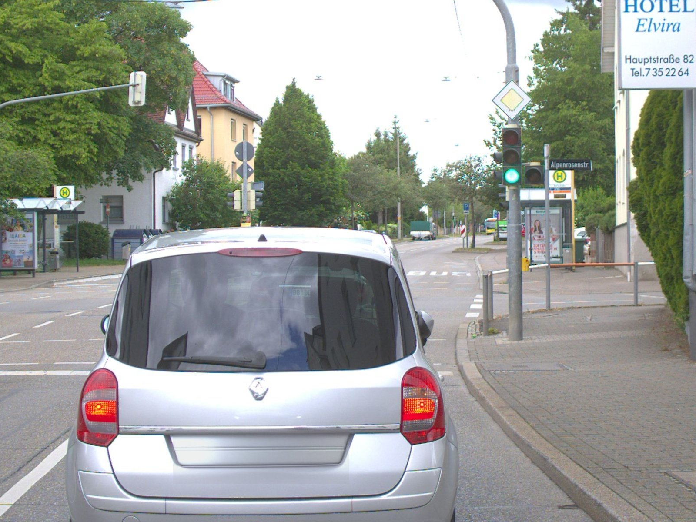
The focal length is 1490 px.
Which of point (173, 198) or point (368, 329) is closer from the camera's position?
point (368, 329)

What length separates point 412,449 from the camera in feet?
19.3

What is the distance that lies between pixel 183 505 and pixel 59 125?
57069mm

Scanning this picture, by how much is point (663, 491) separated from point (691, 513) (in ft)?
2.14

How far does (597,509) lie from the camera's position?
827 centimetres

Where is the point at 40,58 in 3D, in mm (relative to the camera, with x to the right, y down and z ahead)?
(-12698, -8291, 61397)

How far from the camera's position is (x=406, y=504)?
19.2ft

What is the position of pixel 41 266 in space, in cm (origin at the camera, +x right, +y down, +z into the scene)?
(-1083, 21, 5259)

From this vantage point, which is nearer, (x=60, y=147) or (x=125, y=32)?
(x=60, y=147)

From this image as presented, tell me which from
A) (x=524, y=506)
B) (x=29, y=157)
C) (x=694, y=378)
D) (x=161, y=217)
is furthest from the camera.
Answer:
(x=161, y=217)

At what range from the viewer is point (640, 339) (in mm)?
20342

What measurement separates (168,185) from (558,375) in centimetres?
6453

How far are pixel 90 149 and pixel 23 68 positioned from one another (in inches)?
184

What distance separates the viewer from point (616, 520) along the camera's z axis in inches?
307

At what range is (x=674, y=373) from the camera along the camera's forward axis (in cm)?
1538

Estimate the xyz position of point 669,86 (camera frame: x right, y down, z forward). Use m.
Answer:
(3.34, -1.80, 15.57)

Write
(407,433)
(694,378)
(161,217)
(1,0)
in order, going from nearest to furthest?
(407,433), (694,378), (1,0), (161,217)

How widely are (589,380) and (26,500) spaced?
24.6ft

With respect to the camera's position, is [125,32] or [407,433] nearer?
[407,433]

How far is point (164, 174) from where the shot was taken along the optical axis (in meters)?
78.1

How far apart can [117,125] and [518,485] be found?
182 feet

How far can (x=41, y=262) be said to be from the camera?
2070 inches

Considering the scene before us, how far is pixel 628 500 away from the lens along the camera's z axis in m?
8.21
